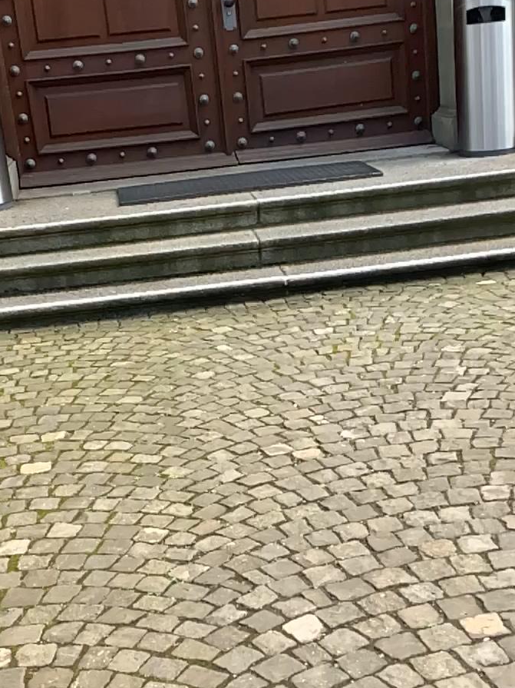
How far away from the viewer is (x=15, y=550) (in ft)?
11.2

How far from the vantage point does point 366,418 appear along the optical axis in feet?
13.8

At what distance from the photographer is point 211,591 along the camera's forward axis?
308cm

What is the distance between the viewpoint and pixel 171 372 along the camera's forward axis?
4.99 m

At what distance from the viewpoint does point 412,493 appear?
355 centimetres

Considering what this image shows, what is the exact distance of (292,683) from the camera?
2.62m

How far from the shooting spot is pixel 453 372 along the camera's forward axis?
15.1 ft
